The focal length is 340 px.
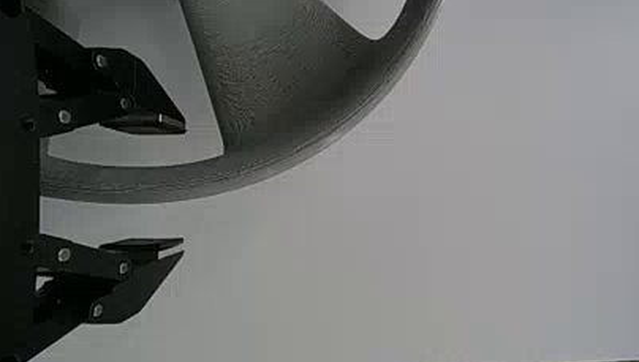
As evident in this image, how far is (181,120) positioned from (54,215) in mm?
151

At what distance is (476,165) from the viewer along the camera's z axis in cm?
26.4

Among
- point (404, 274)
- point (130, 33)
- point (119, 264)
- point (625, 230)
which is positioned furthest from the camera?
point (625, 230)

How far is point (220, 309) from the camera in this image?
0.24 metres

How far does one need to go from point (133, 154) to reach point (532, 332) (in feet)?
1.11

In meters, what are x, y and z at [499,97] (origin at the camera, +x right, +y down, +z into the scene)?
(0.140, -0.065, 0.264)

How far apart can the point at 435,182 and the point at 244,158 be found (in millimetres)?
172

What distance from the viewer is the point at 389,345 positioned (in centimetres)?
26.2

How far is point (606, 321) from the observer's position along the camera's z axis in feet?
0.94

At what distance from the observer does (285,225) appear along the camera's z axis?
0.25 meters

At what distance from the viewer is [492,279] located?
0.27 metres

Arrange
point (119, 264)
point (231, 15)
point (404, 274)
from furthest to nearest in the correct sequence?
1. point (404, 274)
2. point (231, 15)
3. point (119, 264)

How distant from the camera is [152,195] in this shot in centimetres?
12.4

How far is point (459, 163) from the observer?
0.26 metres

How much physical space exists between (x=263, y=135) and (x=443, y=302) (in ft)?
0.68

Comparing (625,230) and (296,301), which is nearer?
(296,301)

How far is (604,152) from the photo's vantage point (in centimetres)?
27.9

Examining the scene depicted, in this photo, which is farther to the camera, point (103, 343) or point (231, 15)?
point (103, 343)

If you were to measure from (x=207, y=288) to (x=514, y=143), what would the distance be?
25.9 centimetres

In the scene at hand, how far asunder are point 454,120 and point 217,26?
0.18 metres

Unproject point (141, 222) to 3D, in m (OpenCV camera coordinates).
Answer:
(-0.121, 0.028, 0.233)

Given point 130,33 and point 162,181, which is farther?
point 130,33

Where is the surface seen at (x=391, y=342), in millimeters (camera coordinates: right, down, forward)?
(56, 126, 262)
